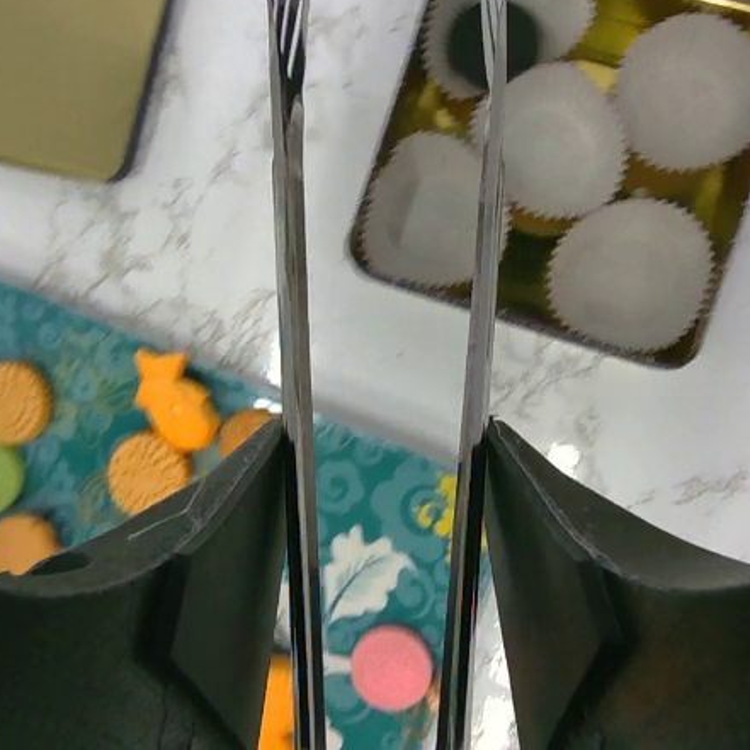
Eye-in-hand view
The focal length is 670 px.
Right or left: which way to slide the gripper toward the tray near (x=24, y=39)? Left.
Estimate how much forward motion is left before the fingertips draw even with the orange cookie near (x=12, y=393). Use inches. 5.8in.
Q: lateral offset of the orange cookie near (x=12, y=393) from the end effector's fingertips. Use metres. Left 0.218m.
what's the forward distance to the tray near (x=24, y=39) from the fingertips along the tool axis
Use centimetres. 32.0cm.
